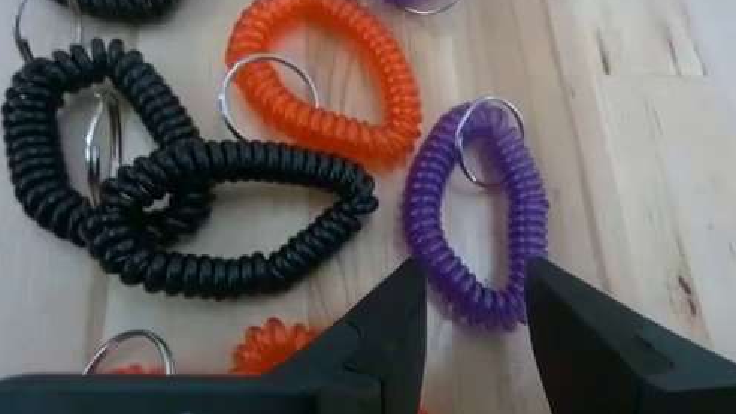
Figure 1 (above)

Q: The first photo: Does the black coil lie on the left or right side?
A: Left
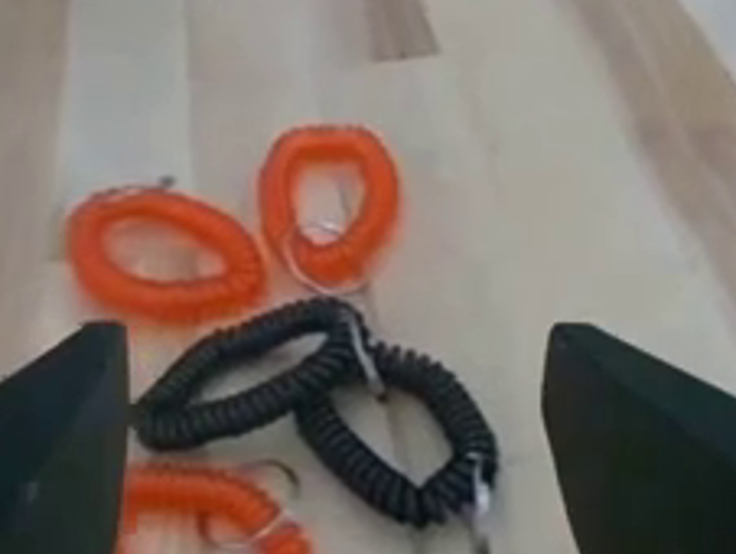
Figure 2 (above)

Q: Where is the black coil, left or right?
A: Left
